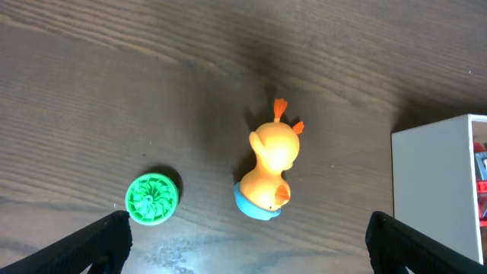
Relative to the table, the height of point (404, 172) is 22 mm.
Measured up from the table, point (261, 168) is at 41 mm.
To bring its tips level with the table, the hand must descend 190 mm.
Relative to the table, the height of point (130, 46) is 0 mm.
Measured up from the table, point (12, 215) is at 0 mm.
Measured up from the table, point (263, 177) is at 45 mm.
